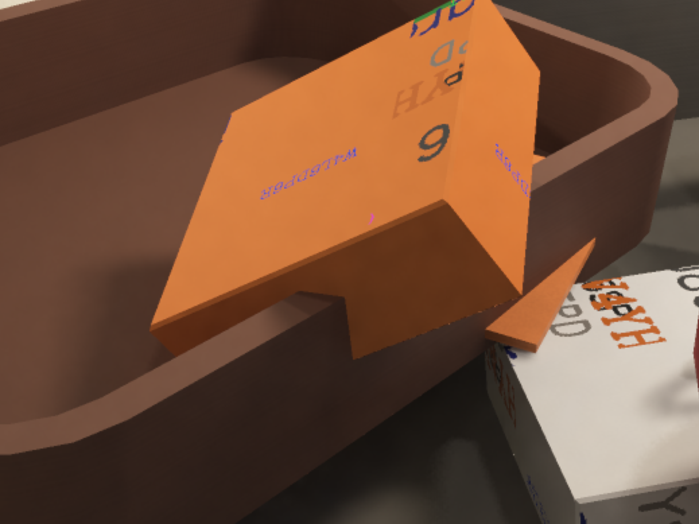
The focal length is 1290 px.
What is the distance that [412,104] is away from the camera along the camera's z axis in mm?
273

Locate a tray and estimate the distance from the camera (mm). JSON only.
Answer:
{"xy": [80, 245], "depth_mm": 342}

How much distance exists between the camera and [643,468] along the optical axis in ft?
0.87

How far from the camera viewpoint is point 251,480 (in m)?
0.26

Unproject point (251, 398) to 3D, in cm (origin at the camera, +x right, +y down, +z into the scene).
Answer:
(-1.9, 2.6, 24.9)

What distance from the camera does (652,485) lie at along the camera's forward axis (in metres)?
0.26

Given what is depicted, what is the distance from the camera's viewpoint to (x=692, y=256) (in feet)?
1.35

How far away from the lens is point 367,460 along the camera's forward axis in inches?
12.97

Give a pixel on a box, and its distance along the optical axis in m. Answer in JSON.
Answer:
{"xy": [371, 187], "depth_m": 0.259}

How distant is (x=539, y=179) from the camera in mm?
310

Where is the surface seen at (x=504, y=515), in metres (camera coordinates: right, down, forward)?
(0.036, 0.060, 0.304)

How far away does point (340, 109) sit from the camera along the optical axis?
11.53 inches

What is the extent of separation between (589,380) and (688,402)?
0.02m
